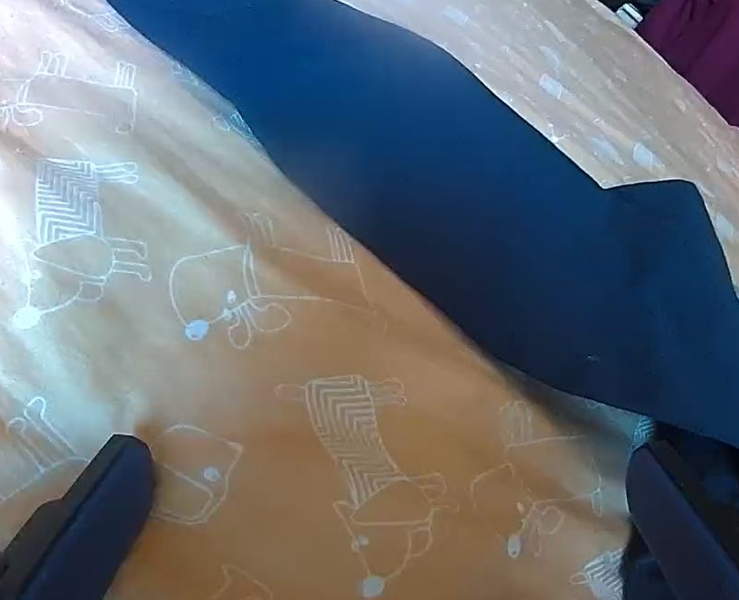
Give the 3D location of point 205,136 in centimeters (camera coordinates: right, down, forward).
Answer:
(-5.7, -5.7, 18.6)

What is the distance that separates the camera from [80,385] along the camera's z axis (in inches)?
4.55

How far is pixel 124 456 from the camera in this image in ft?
0.322

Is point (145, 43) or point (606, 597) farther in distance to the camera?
point (145, 43)

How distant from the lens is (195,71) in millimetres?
205

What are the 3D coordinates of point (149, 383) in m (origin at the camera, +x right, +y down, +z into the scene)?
(-0.052, 0.020, 0.125)

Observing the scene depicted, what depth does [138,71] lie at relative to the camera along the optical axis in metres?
0.190

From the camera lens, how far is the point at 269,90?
0.206 meters

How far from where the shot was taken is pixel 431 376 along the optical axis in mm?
170

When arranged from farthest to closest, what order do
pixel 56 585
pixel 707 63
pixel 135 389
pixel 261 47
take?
pixel 707 63, pixel 261 47, pixel 135 389, pixel 56 585

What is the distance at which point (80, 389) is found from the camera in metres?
0.115

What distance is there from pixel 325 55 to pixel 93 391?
0.179 m

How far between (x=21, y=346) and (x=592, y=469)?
0.179 m

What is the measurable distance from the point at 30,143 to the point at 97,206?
0.034 metres

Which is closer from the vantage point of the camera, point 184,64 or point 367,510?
point 367,510

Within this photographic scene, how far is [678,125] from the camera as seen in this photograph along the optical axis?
667 millimetres

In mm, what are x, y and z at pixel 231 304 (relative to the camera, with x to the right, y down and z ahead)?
(-37, 1, 150)

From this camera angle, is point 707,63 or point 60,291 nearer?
point 60,291

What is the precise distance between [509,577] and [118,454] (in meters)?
0.107

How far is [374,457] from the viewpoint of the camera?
14.3 cm

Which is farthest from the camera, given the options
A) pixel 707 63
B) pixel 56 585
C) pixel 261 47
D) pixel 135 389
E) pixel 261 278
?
pixel 707 63

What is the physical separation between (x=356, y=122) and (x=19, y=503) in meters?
0.178

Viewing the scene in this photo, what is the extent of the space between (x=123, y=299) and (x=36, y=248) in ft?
0.092
